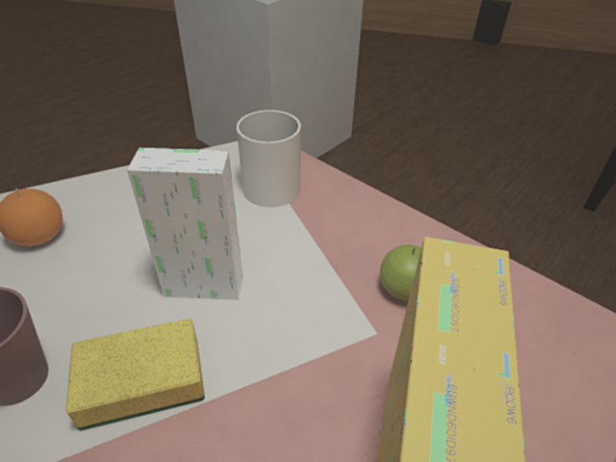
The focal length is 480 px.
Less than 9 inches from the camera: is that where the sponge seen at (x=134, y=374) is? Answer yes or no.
no

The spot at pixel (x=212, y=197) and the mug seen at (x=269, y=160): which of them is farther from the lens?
the mug seen at (x=269, y=160)

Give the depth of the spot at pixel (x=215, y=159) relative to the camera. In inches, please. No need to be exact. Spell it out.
seventeen inches

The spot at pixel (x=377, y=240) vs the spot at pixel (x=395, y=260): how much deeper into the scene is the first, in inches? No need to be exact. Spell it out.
four inches

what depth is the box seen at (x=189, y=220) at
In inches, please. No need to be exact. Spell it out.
eighteen inches

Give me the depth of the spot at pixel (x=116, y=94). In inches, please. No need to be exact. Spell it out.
one hundred two inches

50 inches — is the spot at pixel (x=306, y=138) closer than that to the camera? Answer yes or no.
no

